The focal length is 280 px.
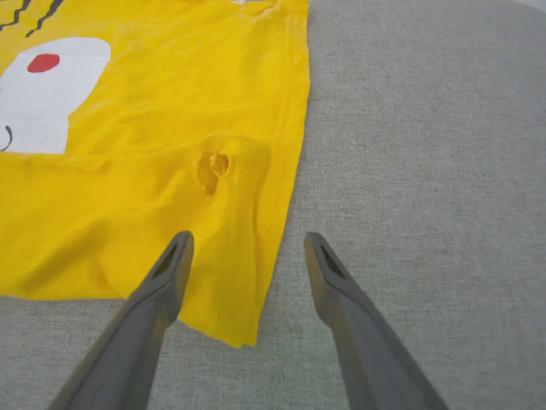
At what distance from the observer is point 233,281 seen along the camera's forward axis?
121mm

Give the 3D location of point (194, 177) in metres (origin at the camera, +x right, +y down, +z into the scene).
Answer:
(-0.039, -0.013, 0.135)

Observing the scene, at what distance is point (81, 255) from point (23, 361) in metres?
0.057

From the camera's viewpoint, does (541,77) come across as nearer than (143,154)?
No

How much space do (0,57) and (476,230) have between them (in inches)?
13.66

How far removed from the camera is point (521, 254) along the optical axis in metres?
0.155

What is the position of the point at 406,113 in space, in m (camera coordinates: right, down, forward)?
(0.086, -0.060, 0.188)

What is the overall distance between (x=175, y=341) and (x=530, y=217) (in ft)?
0.661

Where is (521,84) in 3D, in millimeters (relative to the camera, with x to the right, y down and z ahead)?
(182, -88, 212)

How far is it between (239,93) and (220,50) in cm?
4.7

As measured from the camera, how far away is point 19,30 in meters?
0.208

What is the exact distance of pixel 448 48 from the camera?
0.736 feet

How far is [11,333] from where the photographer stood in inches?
4.84

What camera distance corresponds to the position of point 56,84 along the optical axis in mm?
180

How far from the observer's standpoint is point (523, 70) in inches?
8.67

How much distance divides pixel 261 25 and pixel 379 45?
0.092m

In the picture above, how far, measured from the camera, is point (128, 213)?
129 millimetres

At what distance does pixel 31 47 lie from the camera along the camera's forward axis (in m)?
0.198

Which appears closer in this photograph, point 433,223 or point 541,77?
point 433,223

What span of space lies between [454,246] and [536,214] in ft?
0.192

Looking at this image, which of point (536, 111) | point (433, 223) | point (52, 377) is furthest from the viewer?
point (536, 111)

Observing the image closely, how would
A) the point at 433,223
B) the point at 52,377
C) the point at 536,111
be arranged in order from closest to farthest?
1. the point at 52,377
2. the point at 433,223
3. the point at 536,111

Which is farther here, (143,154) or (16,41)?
(16,41)
